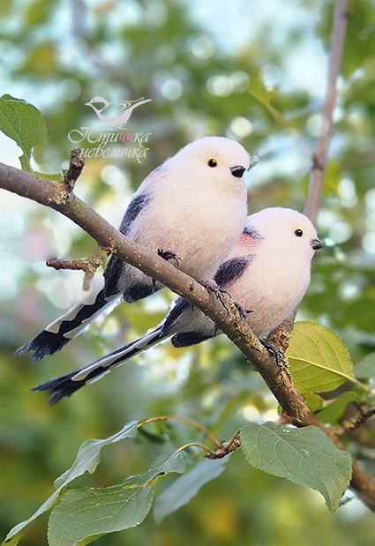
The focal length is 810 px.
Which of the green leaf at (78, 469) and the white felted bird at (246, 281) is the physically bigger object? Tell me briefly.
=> The white felted bird.
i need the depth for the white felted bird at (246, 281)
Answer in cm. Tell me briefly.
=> 36.2cm.
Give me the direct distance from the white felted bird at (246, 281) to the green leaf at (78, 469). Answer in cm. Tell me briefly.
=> Best guess: 10.9cm.
